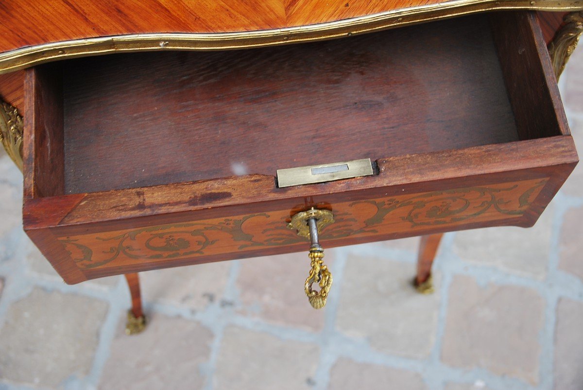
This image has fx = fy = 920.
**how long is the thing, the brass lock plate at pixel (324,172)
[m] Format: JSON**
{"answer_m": 0.062}

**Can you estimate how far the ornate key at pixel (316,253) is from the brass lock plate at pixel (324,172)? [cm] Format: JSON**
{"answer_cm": 5.5}

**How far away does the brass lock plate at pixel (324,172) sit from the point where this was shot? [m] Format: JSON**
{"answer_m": 0.601}

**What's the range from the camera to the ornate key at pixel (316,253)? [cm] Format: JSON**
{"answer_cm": 61.5}

